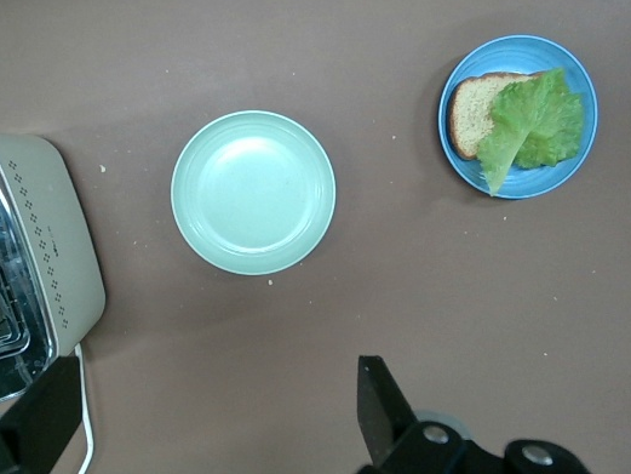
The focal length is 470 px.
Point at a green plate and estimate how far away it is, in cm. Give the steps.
Pixel: (254, 193)
Edge pixels: (216, 119), (290, 267)
Apparent size = sqrt((290 - 216)^2 + (267 - 119)^2) = 165 px
Real size: about 20.1 cm
Depth = focal length * real size / apparent size = 470 * 20.1 / 165 = 57.3 cm
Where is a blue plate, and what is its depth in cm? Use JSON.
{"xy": [552, 183], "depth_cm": 58.1}
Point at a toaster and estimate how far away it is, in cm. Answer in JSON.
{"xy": [41, 257], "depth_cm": 43.3}
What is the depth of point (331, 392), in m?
0.612
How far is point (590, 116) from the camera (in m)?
0.573
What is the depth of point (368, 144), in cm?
59.2
